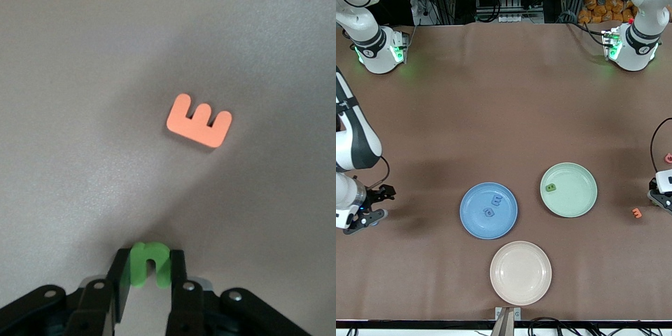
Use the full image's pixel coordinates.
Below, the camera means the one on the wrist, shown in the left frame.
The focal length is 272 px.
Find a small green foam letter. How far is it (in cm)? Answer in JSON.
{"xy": [150, 251], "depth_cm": 15.1}
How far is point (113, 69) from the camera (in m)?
0.15
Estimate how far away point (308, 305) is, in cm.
15.8
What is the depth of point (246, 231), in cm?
15.5
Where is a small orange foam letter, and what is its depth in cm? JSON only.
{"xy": [198, 120], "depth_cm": 14.4}
